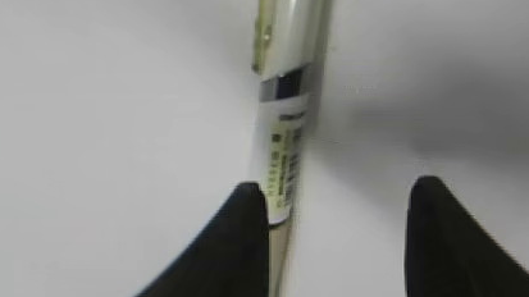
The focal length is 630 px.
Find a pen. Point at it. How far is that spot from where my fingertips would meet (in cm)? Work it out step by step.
Where the fingertips would meet: at (338, 224), depth: about 12.1 cm
Pen: at (293, 54), depth: about 13.1 cm
Forward = object depth - fingertip depth = 13.1 - 12.1 = 1.0 cm
Right of the fingertips: about -1.0 cm
Down from the fingertips: about -3.3 cm
Straight-line distance = sqrt(forward^2 + right^2 + down^2) = sqrt(1.0^2 + (-1.0)^2 + (-3.3)^2) = 3.6 cm
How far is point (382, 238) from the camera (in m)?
0.147
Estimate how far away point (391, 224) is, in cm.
14.6
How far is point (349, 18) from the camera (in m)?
0.132
